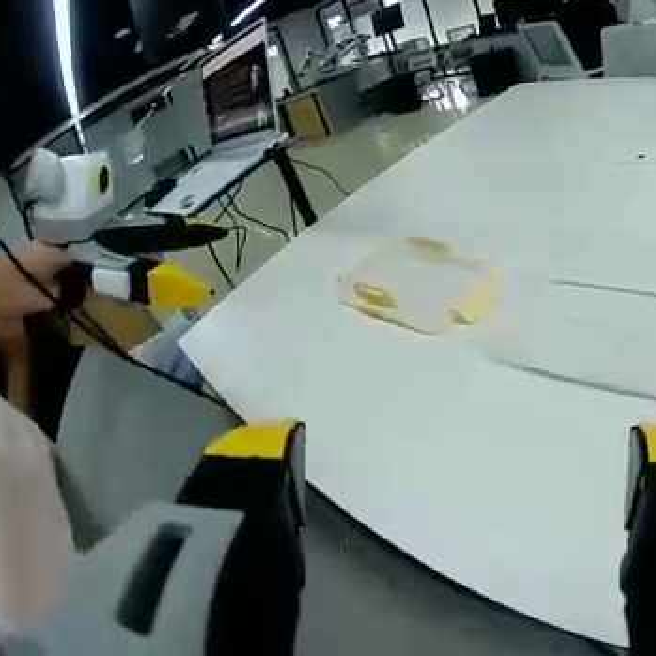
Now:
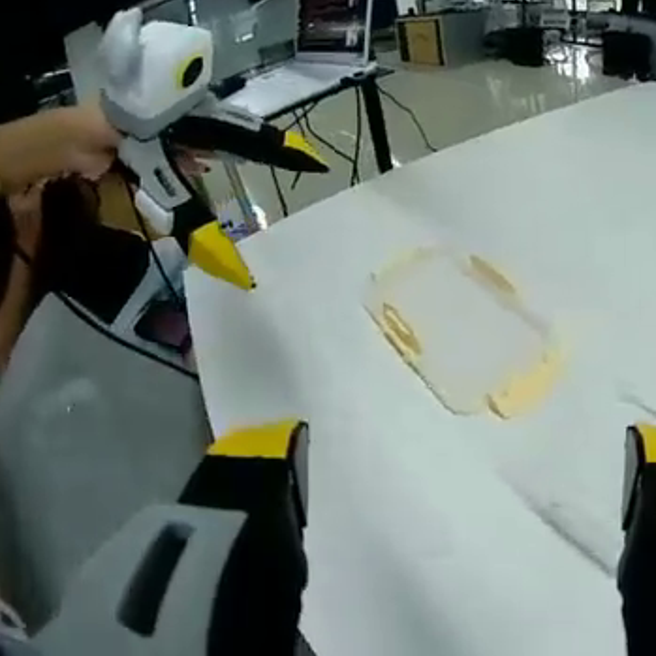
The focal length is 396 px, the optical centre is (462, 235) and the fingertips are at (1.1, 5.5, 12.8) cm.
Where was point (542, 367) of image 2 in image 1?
[486, 286]
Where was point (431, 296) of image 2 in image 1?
[390, 271]
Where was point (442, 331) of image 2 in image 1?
[405, 288]
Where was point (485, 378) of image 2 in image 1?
[447, 306]
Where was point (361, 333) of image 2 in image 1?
[342, 316]
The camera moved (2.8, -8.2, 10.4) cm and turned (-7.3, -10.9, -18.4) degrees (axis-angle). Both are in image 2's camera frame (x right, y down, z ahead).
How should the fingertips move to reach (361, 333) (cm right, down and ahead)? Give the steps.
In image 1: (342, 316)
Lens distortion: small
Without the rotation = (342, 316) rotated by (7.3, 10.9, 18.4) degrees = (410, 235)
Parallax in y = 235 − 333 = -98 px
Pixels from centre = 235 − 235 = 0 px
Depth = (focal length × move down − pixels from centre × move ahead) ÷ parallax = (396 × (-8.2) − 0 × 10.4) ÷ (-98) = (-3247.2 − 0) ÷ (-98) = -3247.2 ÷ (-98) = 33.1 cm
Right of the camera ≈ -8.8 cm
Down from the camera ≈ 8.6 cm
Offset = (right, down, depth) − fingertips = (-8.8, 8.6, 33.1) − (1.1, 5.5, 12.8) = (-9.9, 3.1, 20.3) cm
Would closing now pinch that exact spot? no
